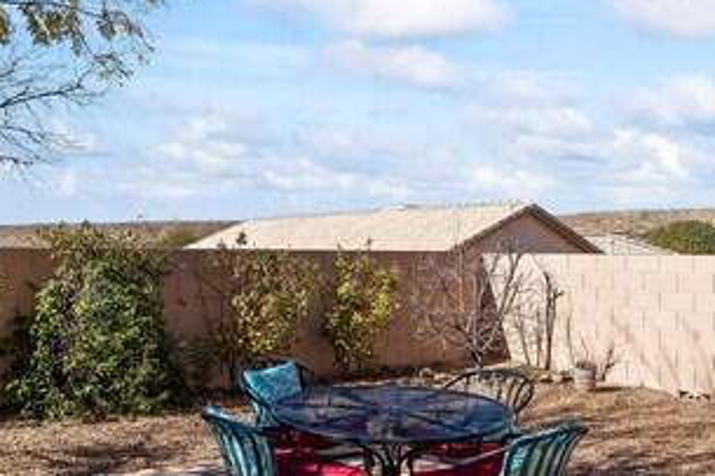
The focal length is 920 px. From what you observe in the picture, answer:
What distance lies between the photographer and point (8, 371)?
28.1 feet

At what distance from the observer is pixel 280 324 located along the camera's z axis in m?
9.65

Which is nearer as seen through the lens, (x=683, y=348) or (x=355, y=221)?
(x=683, y=348)

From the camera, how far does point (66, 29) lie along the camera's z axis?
239 inches

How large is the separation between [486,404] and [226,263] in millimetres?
5589

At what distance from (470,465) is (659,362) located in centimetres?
631

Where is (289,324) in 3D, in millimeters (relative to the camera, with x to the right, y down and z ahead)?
(-717, 912, 9755)

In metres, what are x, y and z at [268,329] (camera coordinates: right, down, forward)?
(-0.93, 0.95, 9.65)

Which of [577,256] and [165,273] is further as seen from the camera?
[577,256]

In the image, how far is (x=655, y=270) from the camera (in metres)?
9.92

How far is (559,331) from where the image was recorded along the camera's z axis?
1136 centimetres

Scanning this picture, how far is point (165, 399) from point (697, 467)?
179 inches

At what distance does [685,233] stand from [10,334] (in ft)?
69.7

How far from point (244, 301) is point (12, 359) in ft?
7.68

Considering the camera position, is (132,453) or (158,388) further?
(158,388)

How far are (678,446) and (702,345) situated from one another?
2.54 meters

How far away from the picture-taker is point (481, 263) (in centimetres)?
1177

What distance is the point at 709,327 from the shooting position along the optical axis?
30.3 feet

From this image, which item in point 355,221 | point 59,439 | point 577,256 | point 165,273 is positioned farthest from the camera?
point 355,221

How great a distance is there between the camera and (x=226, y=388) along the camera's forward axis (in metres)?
9.93

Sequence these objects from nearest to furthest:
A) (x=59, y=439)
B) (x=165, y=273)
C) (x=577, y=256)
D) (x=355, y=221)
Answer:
1. (x=59, y=439)
2. (x=165, y=273)
3. (x=577, y=256)
4. (x=355, y=221)

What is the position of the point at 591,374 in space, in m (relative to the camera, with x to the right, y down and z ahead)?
(2.58, 1.49, 10.13)

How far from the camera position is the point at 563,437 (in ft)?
12.4
